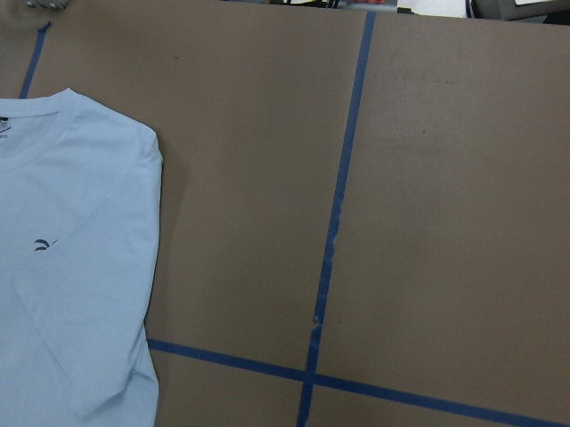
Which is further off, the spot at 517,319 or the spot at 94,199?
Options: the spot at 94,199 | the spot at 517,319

the spot at 94,199

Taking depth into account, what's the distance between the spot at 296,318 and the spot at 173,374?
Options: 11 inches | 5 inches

5 inches

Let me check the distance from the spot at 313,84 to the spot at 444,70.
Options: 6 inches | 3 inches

6 inches

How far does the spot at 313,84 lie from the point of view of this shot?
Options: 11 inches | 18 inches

18 inches

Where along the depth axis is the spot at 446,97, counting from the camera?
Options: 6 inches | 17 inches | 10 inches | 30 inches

17 inches

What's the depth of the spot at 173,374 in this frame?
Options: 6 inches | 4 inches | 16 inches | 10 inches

16 inches

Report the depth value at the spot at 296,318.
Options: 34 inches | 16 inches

16 inches

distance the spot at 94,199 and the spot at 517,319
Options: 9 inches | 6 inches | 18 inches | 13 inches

18 inches

